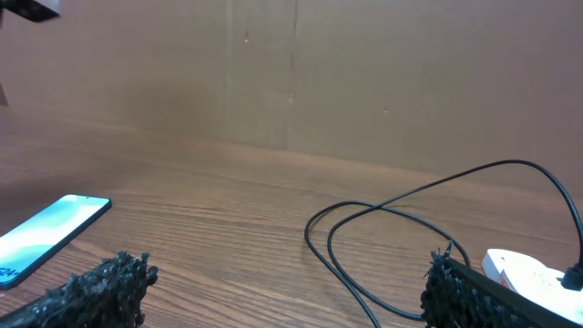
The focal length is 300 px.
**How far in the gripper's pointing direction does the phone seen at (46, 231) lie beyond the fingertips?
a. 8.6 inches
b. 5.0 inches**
a

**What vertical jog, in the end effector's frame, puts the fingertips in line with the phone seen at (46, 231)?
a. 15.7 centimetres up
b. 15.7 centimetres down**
b

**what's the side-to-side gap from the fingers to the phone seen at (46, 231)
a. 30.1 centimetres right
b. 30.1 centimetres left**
b

